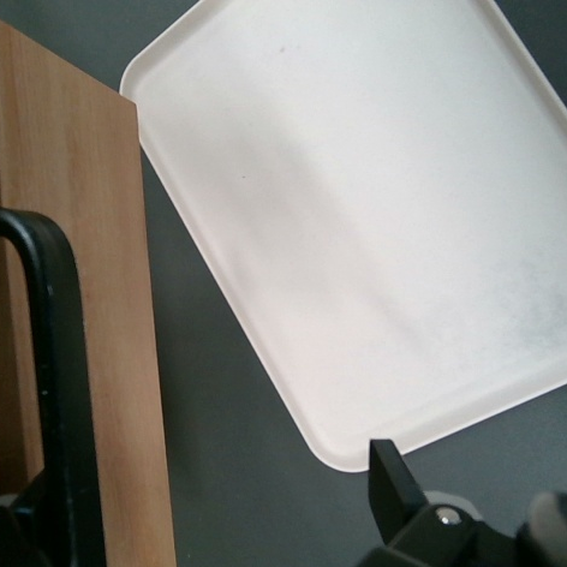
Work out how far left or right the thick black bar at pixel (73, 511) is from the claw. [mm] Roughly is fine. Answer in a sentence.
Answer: That's 34 mm left.
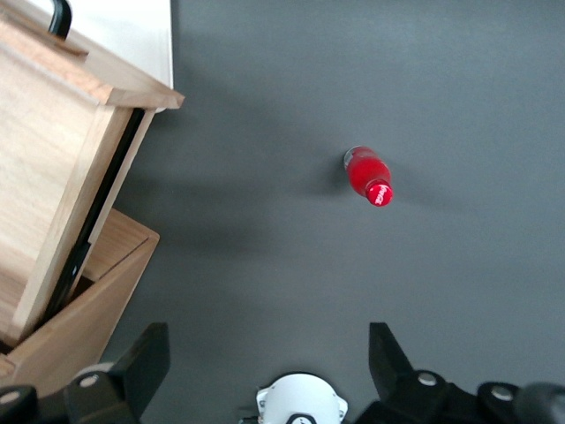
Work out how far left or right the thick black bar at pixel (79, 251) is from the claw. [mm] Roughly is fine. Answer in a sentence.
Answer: That's 209 mm left.
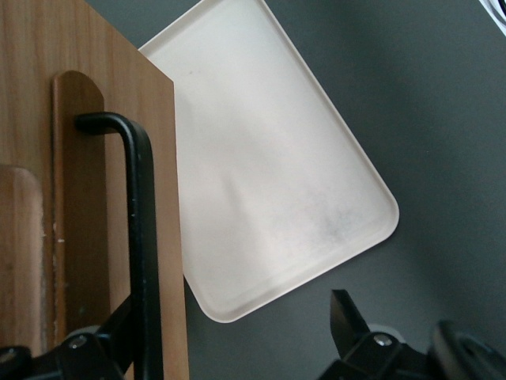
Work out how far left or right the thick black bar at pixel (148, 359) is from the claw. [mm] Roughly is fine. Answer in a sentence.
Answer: That's 33 mm left.
